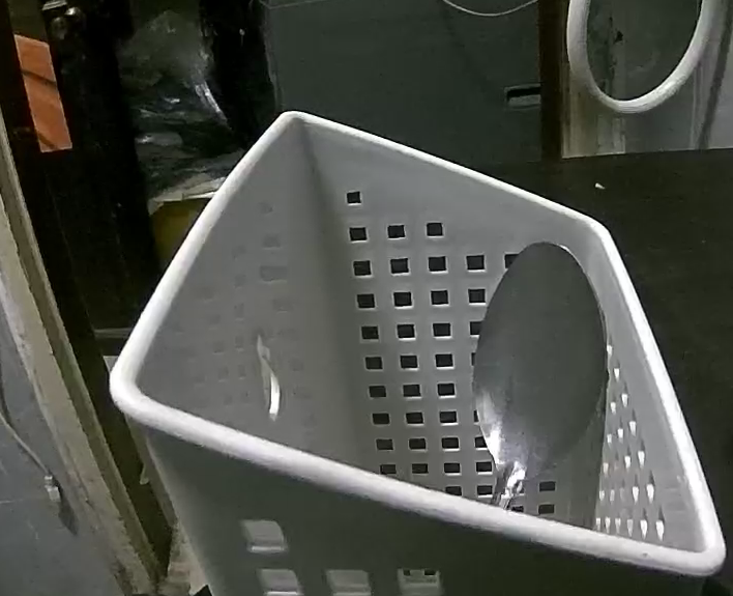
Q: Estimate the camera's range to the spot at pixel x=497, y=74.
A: That's 1.175 metres.
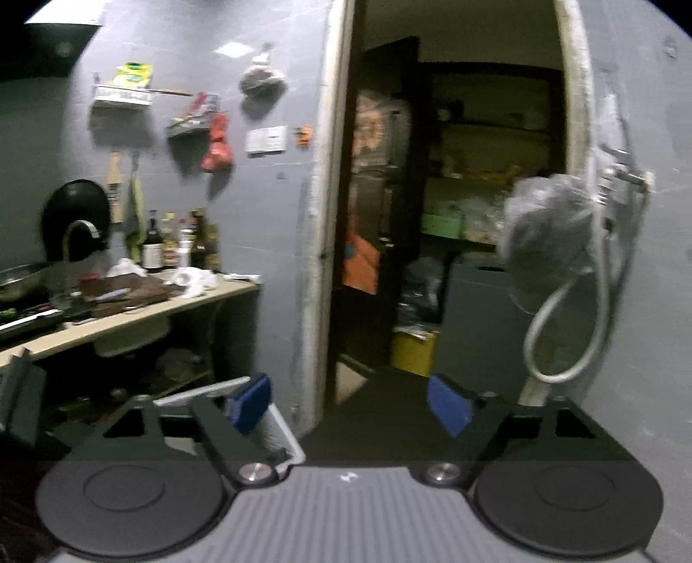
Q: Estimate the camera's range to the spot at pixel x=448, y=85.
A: That's 1.754 metres.
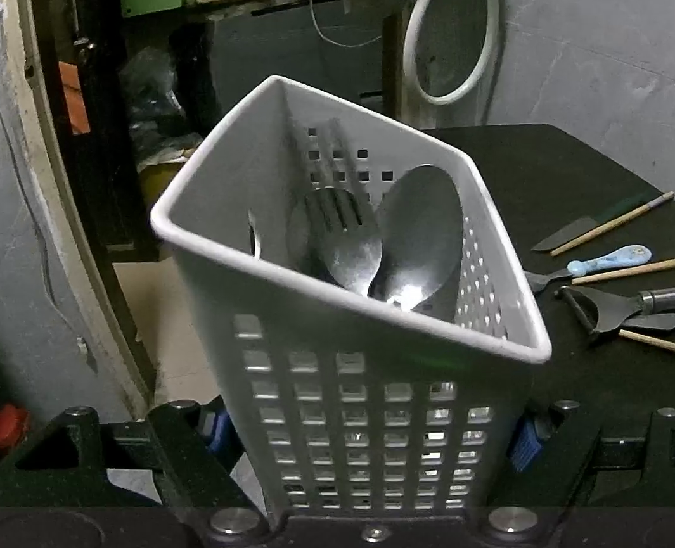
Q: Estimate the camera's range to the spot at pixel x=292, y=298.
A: That's 0.091 metres.
